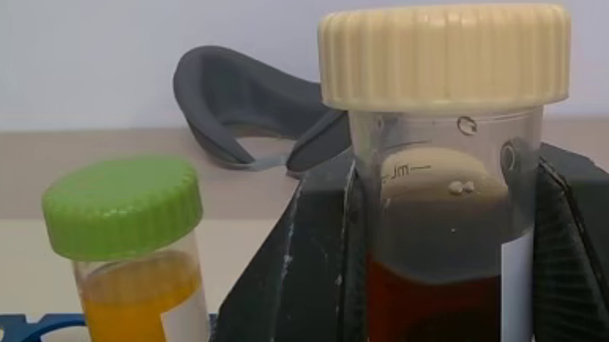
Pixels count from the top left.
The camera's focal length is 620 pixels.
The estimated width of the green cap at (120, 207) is 3.5 centimeters.
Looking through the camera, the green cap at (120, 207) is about 14.2 centimeters away.
